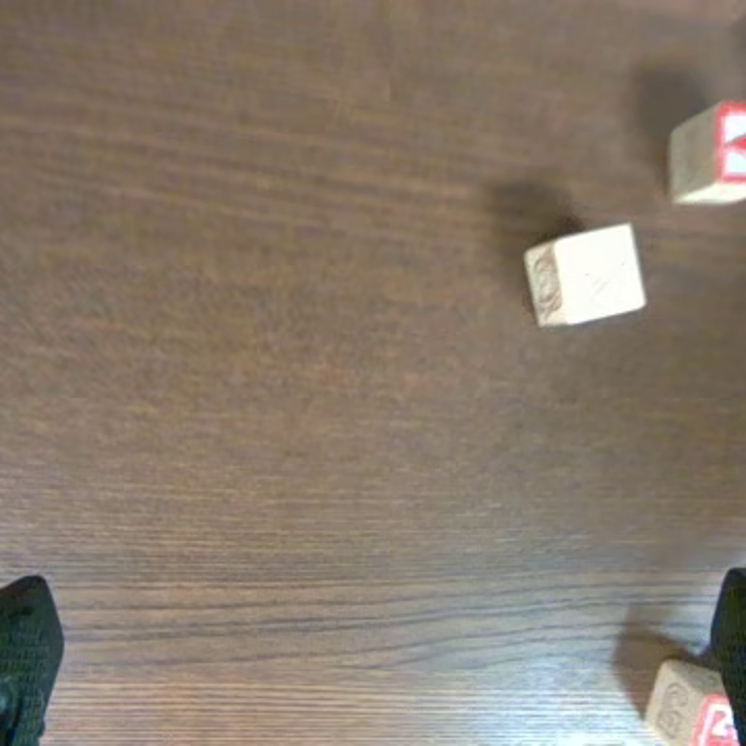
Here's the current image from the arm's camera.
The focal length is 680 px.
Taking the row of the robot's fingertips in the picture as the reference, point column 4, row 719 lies below it.
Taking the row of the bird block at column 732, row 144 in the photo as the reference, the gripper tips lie below it.
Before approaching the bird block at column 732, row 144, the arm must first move 126 millimetres to the right and 40 millimetres up.
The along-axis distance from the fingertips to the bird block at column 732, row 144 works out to 189 millimetres.
